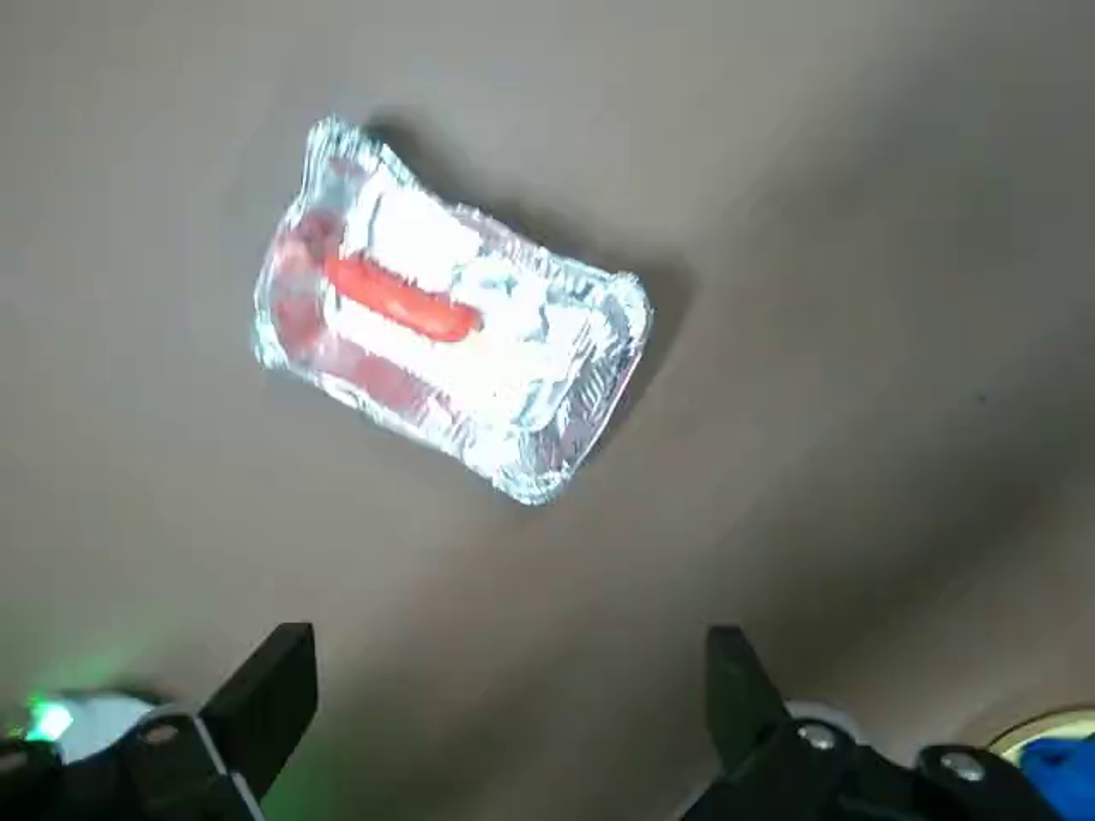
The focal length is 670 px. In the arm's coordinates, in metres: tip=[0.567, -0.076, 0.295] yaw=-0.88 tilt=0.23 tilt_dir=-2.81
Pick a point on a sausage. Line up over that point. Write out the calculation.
Sausage: at (432, 315)
Where the gripper would land: (579, 352)
Offset right in the picture ≈ -0.096 m
Offset up in the picture ≈ 0.021 m
Picture right, in the arm's axes = (cos(yaw), sin(yaw)) = (cos(-0.88), sin(-0.88)) = (0.637, -0.771)
Picture up, in the arm's axes = (-sin(yaw), cos(yaw)) = (0.771, 0.637)
Move = offset right * picture right + offset up * picture up = -0.096 * (0.637, -0.771) + 0.021 * (0.771, 0.637) = (-0.045, 0.087) m
Target = tip + move = (0.567, -0.076) + (-0.045, 0.087) = (0.522, 0.011) m
Length of the move = sqrt((-0.045)^2 + 0.087^2) = 0.098 m
Lined up already (within 0.02 m)? 0.098 >= 0.02, so no
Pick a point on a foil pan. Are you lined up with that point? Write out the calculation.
Foil pan: at (473, 341)
Where the gripper would land: (579, 352)
Offset right in the picture ≈ -0.071 m
Offset up in the picture ≈ 0.004 m
Picture right, in the arm's axes = (cos(yaw), sin(yaw)) = (cos(-0.88), sin(-0.88)) = (0.637, -0.771)
Picture up, in the arm's axes = (-sin(yaw), cos(yaw)) = (0.771, 0.637)
Move = offset right * picture right + offset up * picture up = -0.071 * (0.637, -0.771) + 0.004 * (0.771, 0.637) = (-0.042, 0.057) m
Target = tip + move = (0.567, -0.076) + (-0.042, 0.057) = (0.525, -0.019) m
Length of the move = sqrt((-0.042)^2 + 0.057^2) = 0.071 m
Lined up (within 0.02 m)? 0.071 >= 0.02, so no
